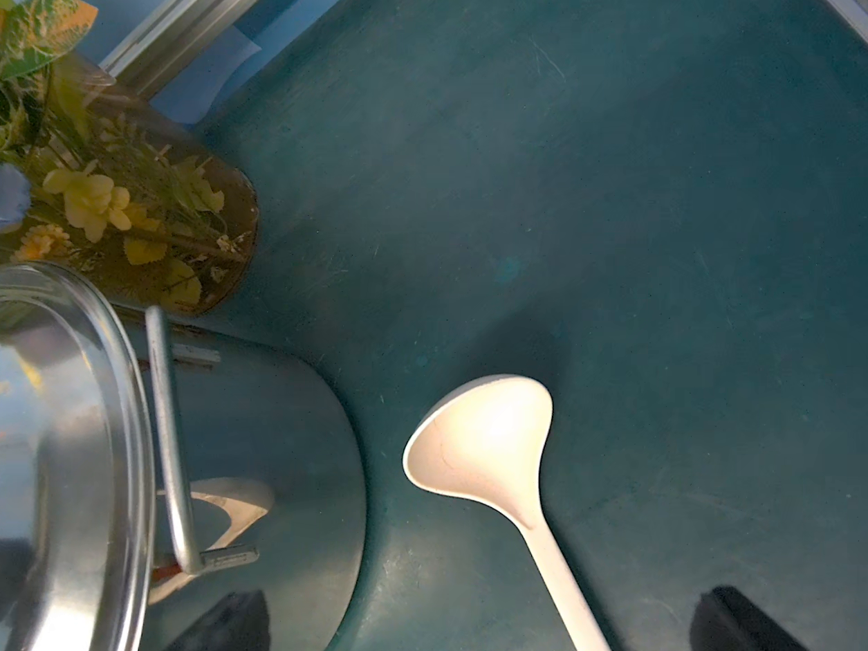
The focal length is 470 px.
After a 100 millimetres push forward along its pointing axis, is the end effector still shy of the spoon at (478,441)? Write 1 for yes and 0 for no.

1

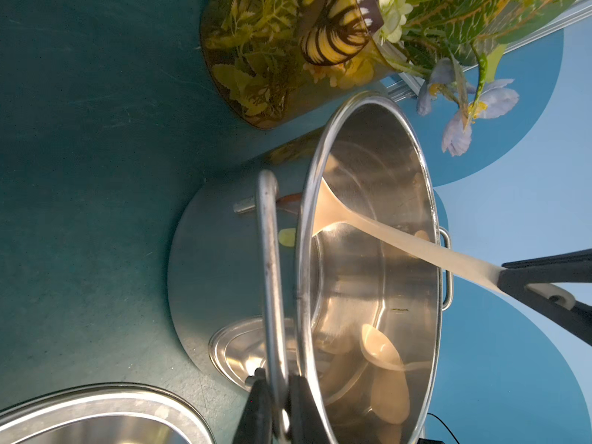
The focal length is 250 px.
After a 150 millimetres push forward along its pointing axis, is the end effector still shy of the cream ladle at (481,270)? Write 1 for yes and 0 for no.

0

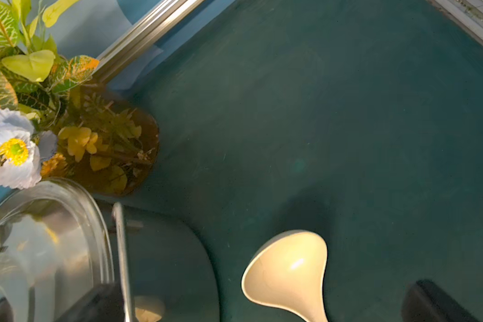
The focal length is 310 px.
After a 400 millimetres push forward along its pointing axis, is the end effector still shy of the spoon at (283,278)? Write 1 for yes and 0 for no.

0

